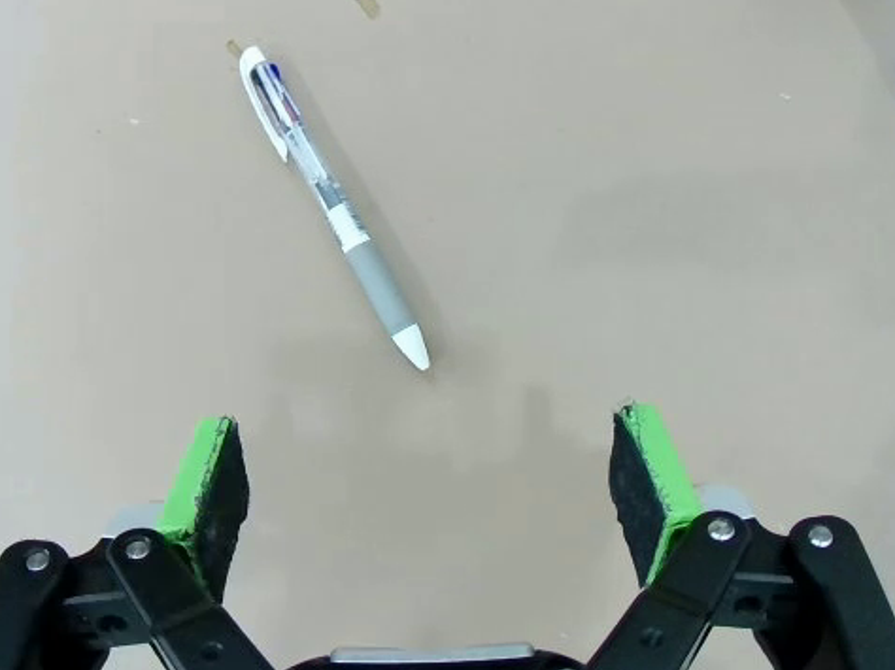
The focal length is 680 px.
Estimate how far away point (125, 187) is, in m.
0.271
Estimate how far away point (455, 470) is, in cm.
24.0
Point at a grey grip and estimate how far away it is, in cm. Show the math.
Location: (371, 268)
Endpoints: (358, 245), (403, 328)
Size in the image = √((403 − 358)² + (328 − 245)²) = 94 px
Physical size ≈ 3.4 cm
Distance = focal length × physical size / size in the image = 680 × 3.4 / 94 = 24.6 cm
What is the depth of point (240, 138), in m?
0.266
